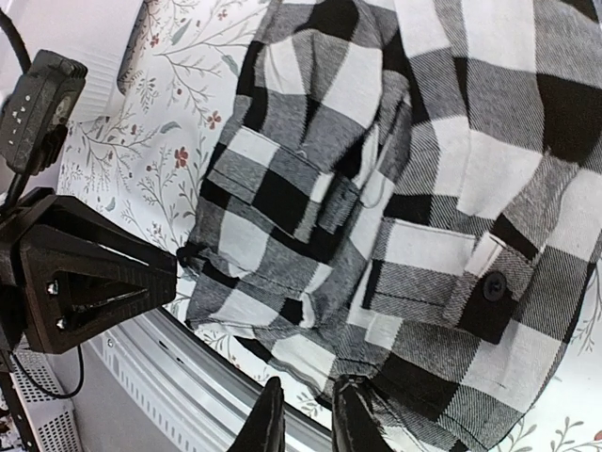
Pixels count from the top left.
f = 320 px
* **distance from fingertips to the black button at (494, 286):** 3 inches
